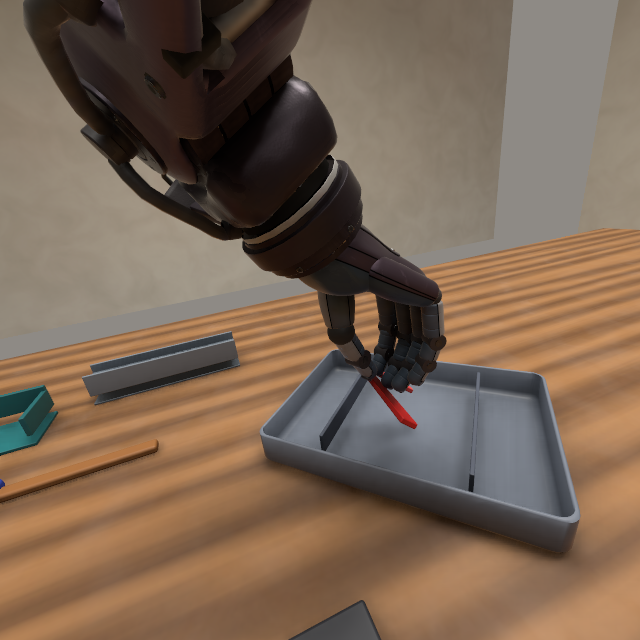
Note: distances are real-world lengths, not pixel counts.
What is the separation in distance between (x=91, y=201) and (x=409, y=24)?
389.9 cm

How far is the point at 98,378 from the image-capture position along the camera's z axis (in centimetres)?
38.4

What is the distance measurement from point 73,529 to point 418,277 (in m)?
0.305

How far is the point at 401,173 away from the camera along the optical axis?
4.086 metres

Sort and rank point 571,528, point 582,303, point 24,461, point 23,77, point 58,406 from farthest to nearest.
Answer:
point 23,77
point 582,303
point 58,406
point 24,461
point 571,528

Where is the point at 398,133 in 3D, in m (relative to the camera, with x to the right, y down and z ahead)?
(0.964, -2.289, 3.911)

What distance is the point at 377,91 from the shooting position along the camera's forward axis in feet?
12.046

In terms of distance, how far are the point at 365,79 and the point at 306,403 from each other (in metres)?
4.317

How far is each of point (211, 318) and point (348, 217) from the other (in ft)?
1.852

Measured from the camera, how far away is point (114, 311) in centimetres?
341.2

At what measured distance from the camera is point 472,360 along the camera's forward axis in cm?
39.0

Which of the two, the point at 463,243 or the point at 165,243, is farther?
the point at 463,243

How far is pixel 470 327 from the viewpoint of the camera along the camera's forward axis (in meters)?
0.476

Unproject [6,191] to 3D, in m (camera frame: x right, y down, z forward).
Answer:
(-2.775, -1.137, 2.820)

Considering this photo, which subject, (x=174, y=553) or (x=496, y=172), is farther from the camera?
(x=496, y=172)

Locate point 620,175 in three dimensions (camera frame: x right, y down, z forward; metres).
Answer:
(2.962, -1.424, 3.141)

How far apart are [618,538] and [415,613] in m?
0.132

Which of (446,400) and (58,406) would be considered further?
(58,406)

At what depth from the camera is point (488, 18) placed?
12.686 feet

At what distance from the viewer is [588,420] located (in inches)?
10.98

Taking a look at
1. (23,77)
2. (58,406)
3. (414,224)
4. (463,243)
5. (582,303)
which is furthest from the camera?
(463,243)

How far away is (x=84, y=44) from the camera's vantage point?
0.084 metres

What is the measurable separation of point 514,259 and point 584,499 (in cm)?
72.4
